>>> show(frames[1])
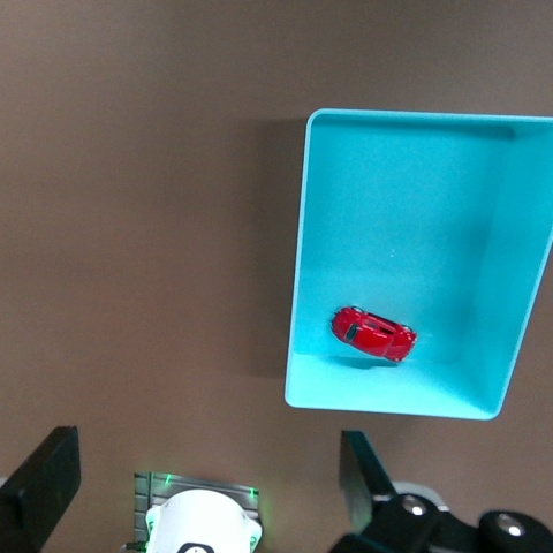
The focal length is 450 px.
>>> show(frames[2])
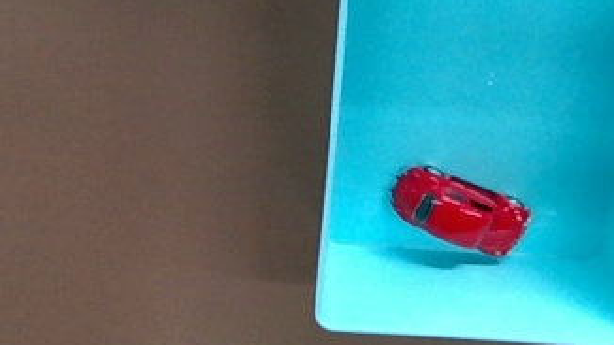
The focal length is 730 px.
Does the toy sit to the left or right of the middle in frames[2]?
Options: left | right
right
